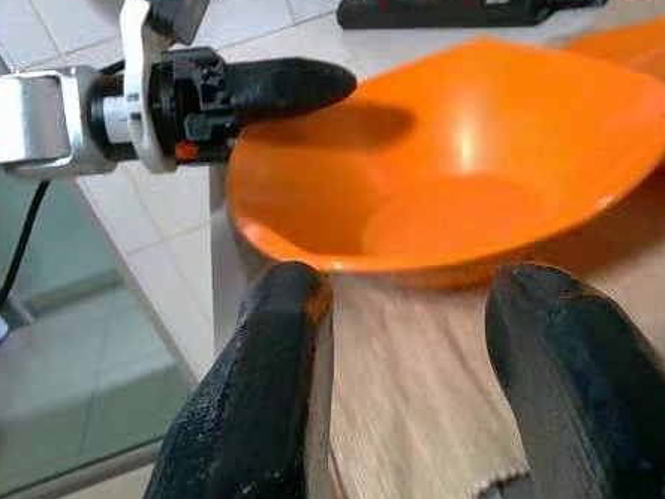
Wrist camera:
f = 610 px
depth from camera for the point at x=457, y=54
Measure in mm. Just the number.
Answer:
328
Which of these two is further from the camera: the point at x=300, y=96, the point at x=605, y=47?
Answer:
point at x=605, y=47
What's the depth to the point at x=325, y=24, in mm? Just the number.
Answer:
718
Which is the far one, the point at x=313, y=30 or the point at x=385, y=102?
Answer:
point at x=313, y=30
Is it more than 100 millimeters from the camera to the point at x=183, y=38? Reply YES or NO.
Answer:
YES
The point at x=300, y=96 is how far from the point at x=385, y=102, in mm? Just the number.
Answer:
64
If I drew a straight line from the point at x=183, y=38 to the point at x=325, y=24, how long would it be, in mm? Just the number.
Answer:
428
